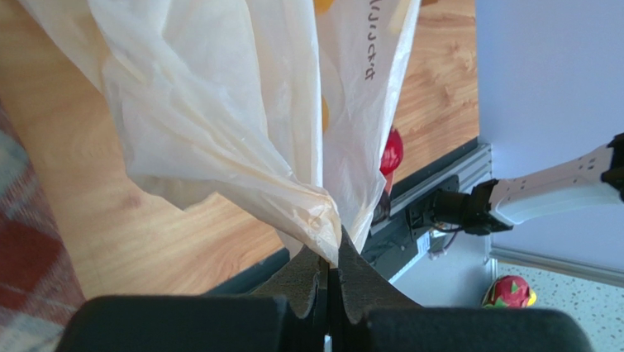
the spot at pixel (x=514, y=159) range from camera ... 848 millimeters.
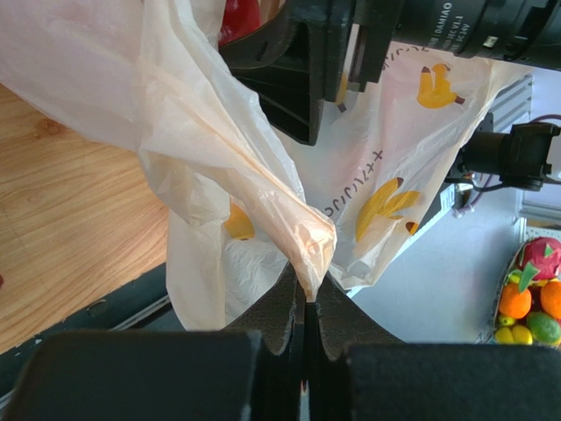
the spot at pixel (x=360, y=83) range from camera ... 187 millimeters.
